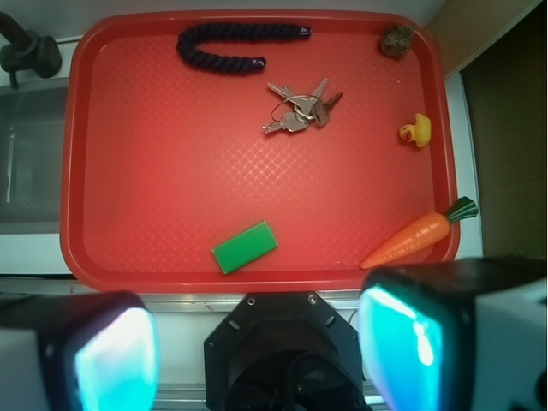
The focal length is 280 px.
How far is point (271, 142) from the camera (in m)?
0.30
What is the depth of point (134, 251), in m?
0.29
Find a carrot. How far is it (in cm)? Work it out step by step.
Pixel: (417, 235)
Edges: (411, 224), (425, 248)
Size in pixels = √((425 − 411)² + (248 − 224)²) = 28 px
Real size ≈ 2.8 cm
Depth = focal length × real size ÷ size in pixels = 280 × 2.8 ÷ 28 = 28.0 cm
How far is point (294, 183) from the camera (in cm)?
30.2
